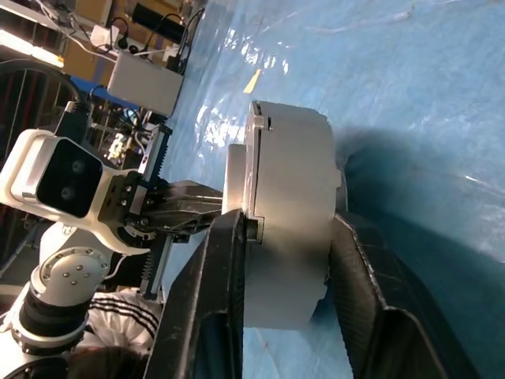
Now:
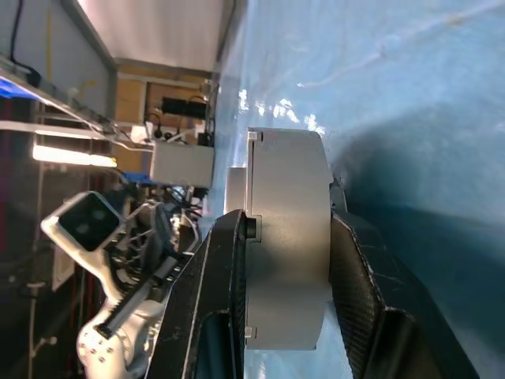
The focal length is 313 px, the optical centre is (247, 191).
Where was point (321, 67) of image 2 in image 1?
[336, 15]
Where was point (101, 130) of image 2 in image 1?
[55, 18]
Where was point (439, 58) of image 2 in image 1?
[469, 32]
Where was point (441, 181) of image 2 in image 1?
[435, 144]
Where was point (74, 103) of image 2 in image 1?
out of view
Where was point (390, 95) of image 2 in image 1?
[407, 57]
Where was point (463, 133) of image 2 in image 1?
[469, 106]
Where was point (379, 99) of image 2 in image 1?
[393, 59]
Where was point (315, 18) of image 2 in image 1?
out of view
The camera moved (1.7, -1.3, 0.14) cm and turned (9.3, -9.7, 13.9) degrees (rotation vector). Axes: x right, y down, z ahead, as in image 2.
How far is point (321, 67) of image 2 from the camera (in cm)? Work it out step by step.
Same point in image 1: (336, 15)
Lens distortion: small
Corrected for the turn = (336, 15) rotated by (-9.3, 9.7, -13.9) degrees = (348, 48)
Disparity in x = 348 - 321 = 27 px
Pixels from centre = 348 - 247 = 101 px
Depth = (focal length * move right - pixels from centre * move ahead) / disparity = (313 * 1.7 - 101 * 0.14) / 27 = (532.1 - 14.14) / 27 = 517.96 / 27 = 19.2 cm
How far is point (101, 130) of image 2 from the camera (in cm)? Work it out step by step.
Same point in image 1: (55, 18)
Lens distortion: small
Corrected for the turn = (55, 18) rotated by (-9.3, 9.7, -13.9) degrees = (106, 127)
Disparity in x = 106 - 101 = 5 px, too small to triangulate
Depth by eye: about 125.2 cm
